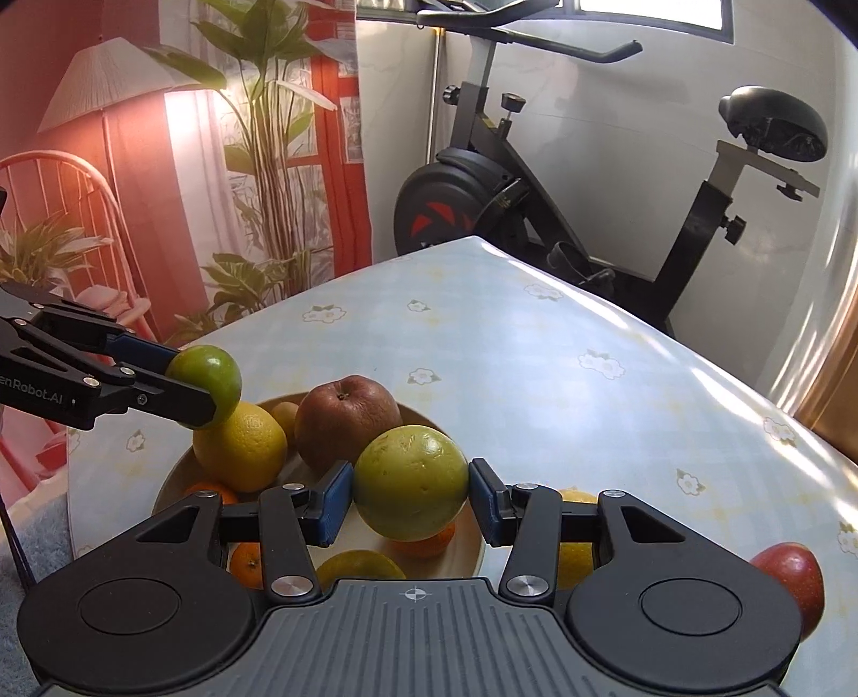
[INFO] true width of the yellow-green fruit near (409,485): 4.1cm
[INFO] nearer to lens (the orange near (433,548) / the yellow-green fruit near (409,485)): the yellow-green fruit
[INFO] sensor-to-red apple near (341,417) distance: 21.6cm
